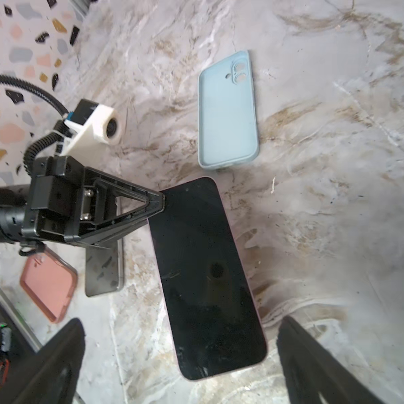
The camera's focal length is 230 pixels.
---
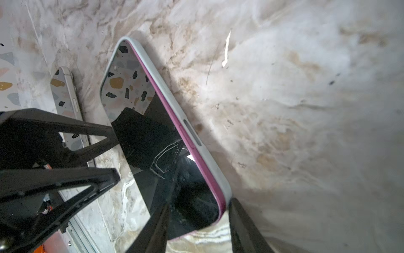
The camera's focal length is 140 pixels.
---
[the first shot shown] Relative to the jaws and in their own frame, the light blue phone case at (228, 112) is 6.4 centimeters to the right, 5.1 centimeters up and 24.9 centimeters forward.
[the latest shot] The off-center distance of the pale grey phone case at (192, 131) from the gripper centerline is 0.4 centimeters to the left.
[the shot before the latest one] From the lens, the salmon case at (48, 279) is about 38.6 centimeters away.
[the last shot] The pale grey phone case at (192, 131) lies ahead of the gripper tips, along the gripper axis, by 2.6 centimeters.
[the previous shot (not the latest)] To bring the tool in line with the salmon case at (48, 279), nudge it left.
